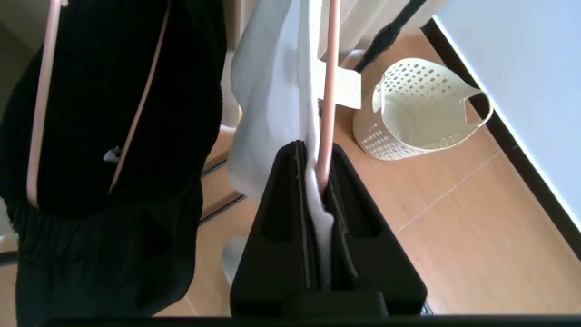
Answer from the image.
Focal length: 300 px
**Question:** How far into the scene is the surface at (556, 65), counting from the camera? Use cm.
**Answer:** 113.9

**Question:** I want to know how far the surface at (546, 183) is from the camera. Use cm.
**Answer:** 138.6

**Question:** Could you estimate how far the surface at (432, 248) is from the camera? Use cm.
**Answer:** 133.3

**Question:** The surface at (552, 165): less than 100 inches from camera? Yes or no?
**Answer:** yes

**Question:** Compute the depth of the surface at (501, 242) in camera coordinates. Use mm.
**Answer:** 1386

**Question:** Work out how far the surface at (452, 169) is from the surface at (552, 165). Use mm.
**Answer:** 419

